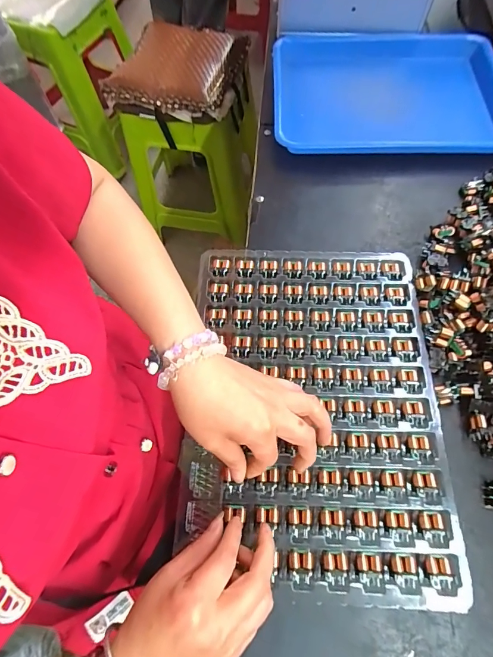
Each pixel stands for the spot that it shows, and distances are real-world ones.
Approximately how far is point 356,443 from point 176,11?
4.844ft

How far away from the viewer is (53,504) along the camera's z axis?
0.217 meters

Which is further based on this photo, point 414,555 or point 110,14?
point 110,14

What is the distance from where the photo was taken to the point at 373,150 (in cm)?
48.5

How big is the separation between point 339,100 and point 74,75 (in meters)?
1.030

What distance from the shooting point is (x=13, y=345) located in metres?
0.196

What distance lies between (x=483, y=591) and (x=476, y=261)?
1.069ft

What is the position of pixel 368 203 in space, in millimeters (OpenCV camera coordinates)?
(158, -162, 462)

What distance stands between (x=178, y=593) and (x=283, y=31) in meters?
0.774

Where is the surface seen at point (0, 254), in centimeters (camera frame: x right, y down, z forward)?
(-13.5, -4.1, 19.5)

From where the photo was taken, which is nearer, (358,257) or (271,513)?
(271,513)

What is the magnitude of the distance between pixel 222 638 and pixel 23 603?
0.123 metres

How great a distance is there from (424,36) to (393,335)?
0.534 metres

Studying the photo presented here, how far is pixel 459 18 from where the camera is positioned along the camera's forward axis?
63.7 cm

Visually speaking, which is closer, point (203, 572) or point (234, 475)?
point (203, 572)

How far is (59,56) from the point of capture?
3.748 feet

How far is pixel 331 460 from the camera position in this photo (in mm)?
325

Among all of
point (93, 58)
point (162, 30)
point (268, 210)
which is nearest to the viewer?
point (268, 210)

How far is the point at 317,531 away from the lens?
0.993ft

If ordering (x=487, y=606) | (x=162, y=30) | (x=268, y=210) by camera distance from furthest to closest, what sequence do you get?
(x=162, y=30)
(x=268, y=210)
(x=487, y=606)

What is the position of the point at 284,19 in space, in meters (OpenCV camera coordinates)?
(0.062, -0.510, 0.587)

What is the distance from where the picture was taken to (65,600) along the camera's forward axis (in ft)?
1.033

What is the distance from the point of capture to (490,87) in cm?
55.5
